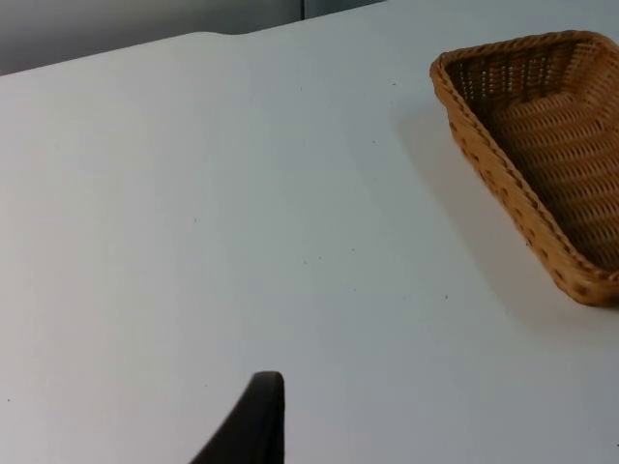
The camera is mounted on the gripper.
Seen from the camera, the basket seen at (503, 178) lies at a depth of 48.7 centimeters.
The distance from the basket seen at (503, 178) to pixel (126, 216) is 33.1 centimeters.
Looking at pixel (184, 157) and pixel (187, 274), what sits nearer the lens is pixel (187, 274).
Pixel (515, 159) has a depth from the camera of 56.4 centimeters.
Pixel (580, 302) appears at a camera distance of 45.8 centimeters.
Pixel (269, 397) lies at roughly 10.1 centimeters from the camera.
